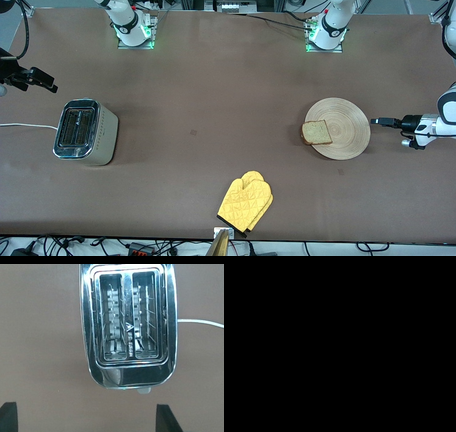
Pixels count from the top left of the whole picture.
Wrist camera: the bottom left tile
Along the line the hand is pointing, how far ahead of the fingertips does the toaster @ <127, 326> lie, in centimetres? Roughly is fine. about 22 centimetres
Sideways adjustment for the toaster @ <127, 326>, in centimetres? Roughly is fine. 5 centimetres to the right
